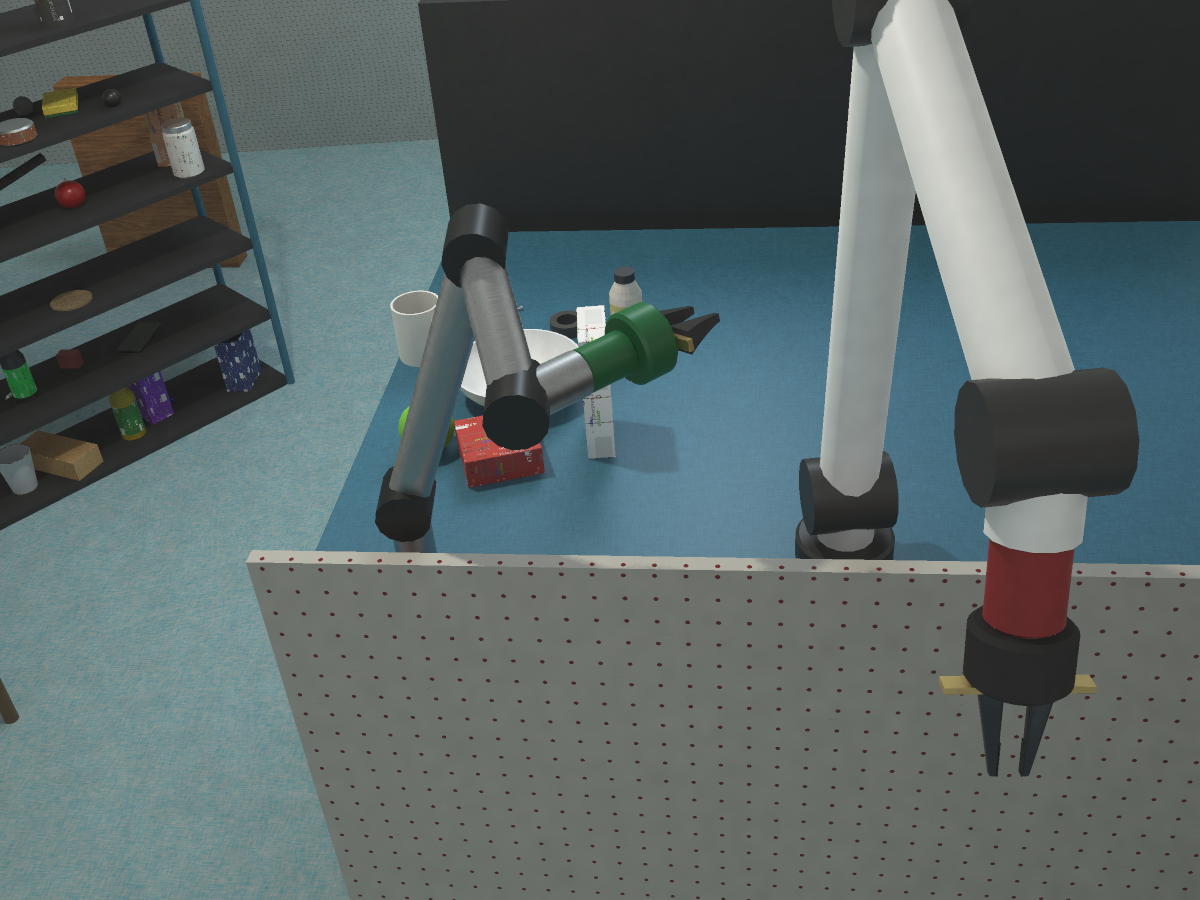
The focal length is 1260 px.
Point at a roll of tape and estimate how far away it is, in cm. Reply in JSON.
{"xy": [564, 323], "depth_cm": 192.6}
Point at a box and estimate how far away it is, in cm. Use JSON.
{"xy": [491, 457], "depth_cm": 159.1}
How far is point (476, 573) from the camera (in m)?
1.323
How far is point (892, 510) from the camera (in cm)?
136.6
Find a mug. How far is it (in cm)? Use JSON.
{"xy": [413, 323], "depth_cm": 181.5}
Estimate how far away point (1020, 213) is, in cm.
89.6
